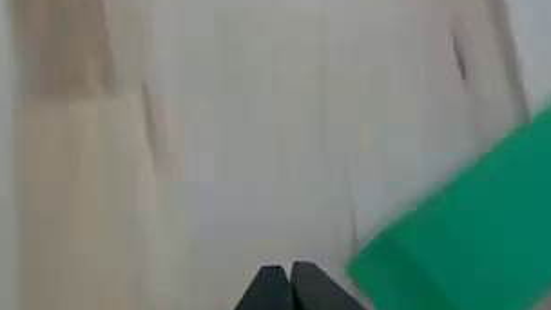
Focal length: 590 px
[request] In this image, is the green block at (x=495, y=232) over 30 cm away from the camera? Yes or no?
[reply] no
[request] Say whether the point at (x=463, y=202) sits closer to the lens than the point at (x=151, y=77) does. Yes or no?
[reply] yes
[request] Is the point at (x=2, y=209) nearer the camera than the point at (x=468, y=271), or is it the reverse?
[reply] the point at (x=468, y=271)
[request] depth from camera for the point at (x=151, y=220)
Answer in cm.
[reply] 14.5 cm
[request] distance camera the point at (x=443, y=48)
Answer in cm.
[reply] 14.9 cm
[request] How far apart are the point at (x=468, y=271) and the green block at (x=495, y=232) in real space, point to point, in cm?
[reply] 1.0 cm
